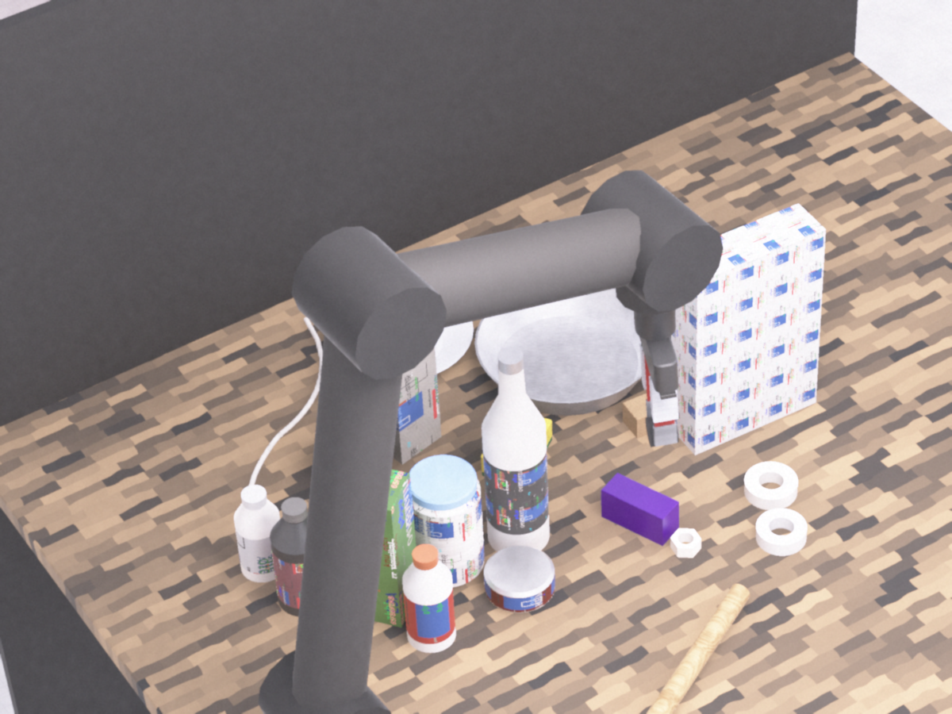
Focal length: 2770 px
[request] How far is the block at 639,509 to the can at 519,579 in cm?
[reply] Roughly 18 cm.
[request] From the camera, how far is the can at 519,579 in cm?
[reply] 331 cm or so.
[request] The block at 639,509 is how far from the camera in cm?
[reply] I'd say 337 cm.
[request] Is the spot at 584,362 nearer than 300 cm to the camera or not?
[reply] nope
